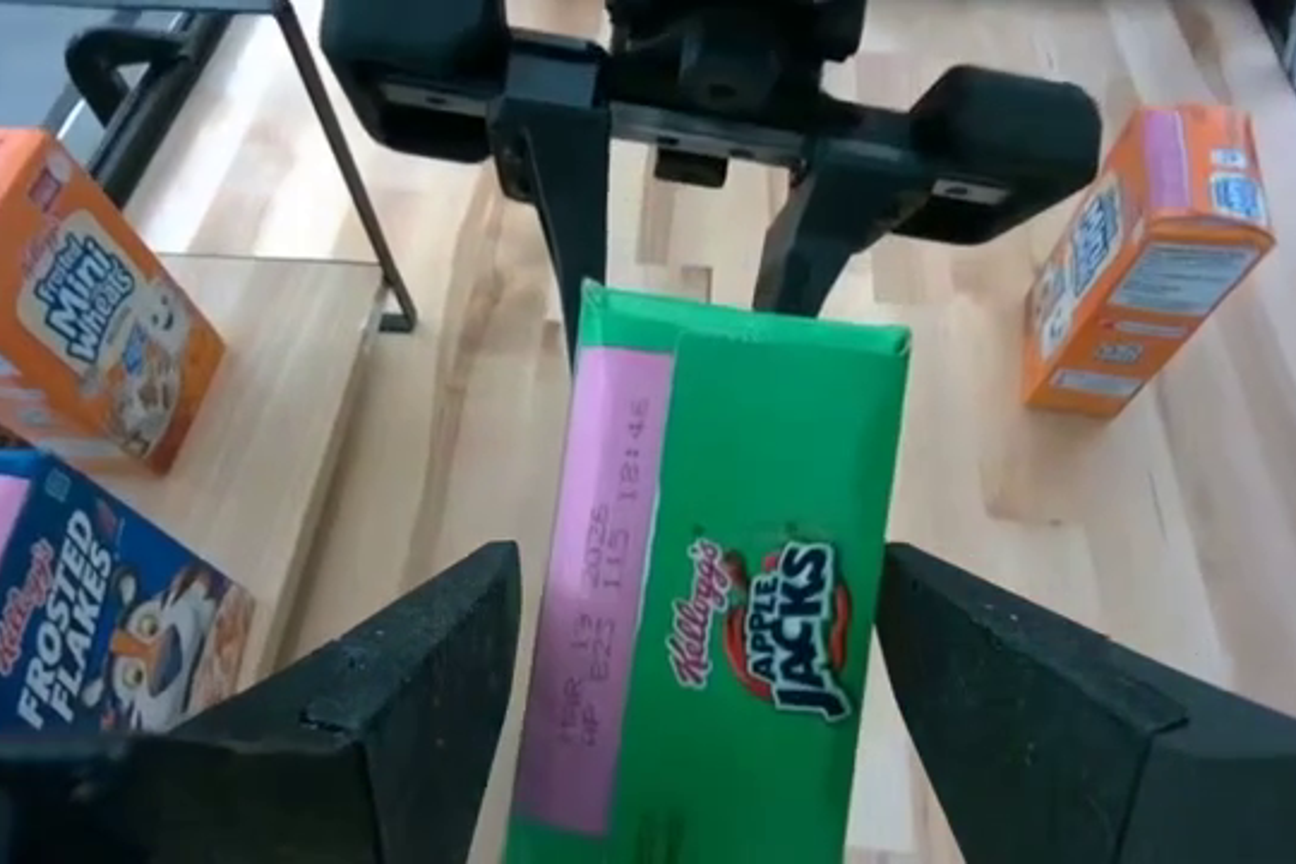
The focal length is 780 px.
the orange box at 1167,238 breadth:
71 millimeters
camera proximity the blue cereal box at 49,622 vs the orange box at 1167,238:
The blue cereal box
